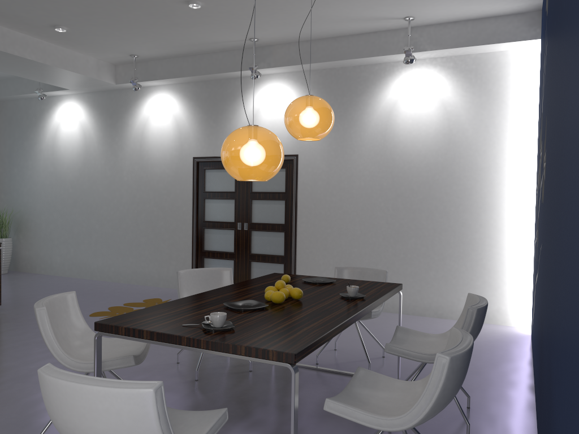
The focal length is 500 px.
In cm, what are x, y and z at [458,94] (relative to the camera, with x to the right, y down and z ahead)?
(204, -147, 603)

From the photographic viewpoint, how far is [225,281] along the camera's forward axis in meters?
4.49

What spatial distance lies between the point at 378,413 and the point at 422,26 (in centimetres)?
497

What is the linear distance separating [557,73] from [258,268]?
5459 millimetres

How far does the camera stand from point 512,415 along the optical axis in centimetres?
338

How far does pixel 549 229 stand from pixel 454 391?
0.95 m

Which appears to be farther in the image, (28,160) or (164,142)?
(28,160)

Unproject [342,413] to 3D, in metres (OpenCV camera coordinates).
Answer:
(0.24, 0.88, 2.25)

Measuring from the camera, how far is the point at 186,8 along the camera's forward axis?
18.0 ft

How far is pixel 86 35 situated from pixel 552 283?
6303 mm

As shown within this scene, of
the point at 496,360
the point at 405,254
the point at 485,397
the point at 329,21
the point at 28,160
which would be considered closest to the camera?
the point at 485,397

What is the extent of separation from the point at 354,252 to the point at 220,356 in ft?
8.82

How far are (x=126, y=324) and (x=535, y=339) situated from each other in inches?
130

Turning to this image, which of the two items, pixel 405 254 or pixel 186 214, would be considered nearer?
pixel 405 254

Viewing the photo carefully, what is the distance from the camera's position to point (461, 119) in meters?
6.02

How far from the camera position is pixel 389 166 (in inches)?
252

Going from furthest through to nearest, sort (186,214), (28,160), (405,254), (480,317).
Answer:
(28,160), (186,214), (405,254), (480,317)

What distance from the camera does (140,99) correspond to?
809 centimetres

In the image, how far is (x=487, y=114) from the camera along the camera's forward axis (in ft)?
19.4

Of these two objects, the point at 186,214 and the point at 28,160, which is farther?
the point at 28,160

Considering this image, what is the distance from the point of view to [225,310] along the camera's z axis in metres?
2.87

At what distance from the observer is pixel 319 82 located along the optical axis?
678 centimetres

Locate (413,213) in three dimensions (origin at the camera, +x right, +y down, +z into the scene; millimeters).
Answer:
(1556, -39, 6287)
